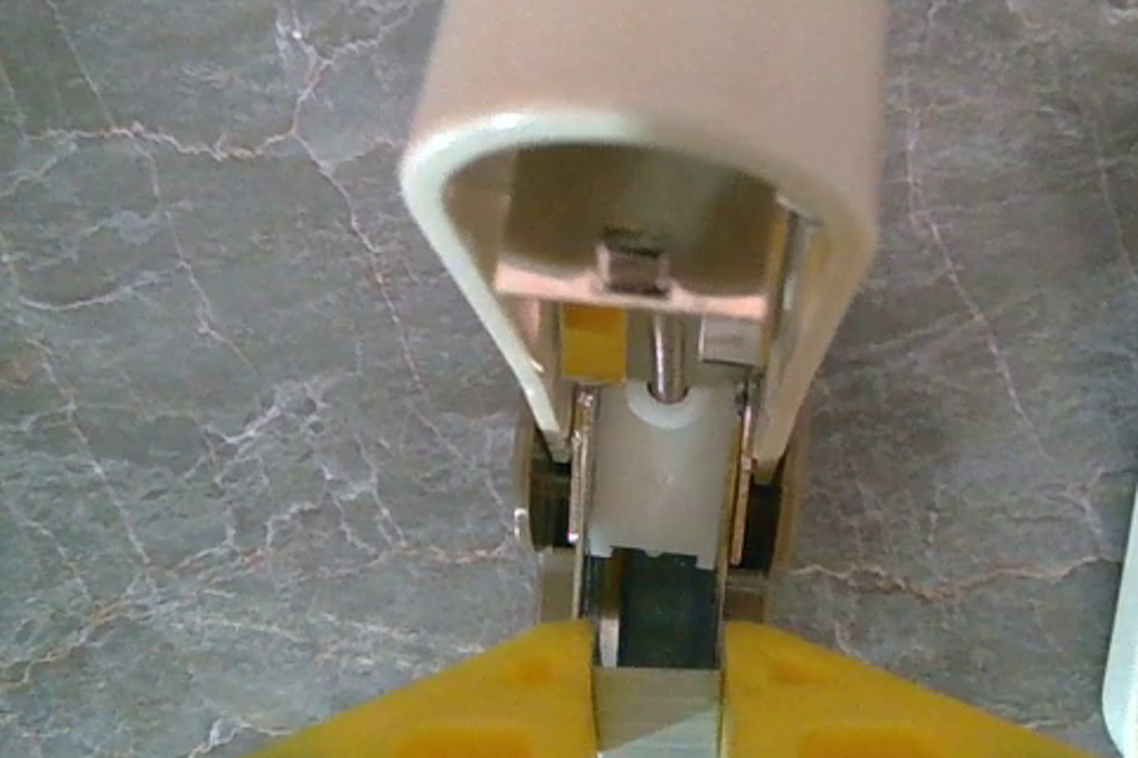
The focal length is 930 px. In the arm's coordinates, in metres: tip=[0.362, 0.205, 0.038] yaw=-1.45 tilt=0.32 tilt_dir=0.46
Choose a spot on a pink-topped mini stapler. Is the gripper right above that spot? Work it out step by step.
Pink-topped mini stapler: at (645, 48)
Spot straight below the gripper: (669, 670)
Error right in the image ≈ 0.005 m, after correcting for the viewing angle (in raw pixels, the point is left of the landing spot)
Error up in the image ≈ 0.054 m
Image right, in the arm's axes = (cos(yaw), sin(yaw)) = (cos(-1.45), sin(-1.45)) = (0.121, -0.993)
Image up, in the arm's axes = (-sin(yaw), cos(yaw)) = (0.993, 0.121)
Move = error right · image right + error up · image up = 0.005 · (0.121, -0.993) + 0.054 · (0.993, 0.121) = (0.054, 0.002) m
New position = tip + move = (0.362, 0.205) + (0.054, 0.002) = (0.416, 0.207) m
Distance to move = √(0.054² + 0.002²) = 0.054 m
Lined up (within 0.02 m)? 0.054 ≥ 0.02, so no
